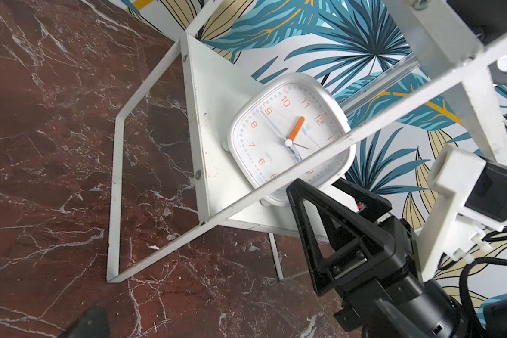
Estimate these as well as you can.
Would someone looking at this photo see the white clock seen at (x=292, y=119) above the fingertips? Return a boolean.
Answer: true
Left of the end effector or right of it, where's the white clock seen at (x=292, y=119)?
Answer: right
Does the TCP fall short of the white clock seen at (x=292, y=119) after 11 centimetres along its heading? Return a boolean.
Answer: true
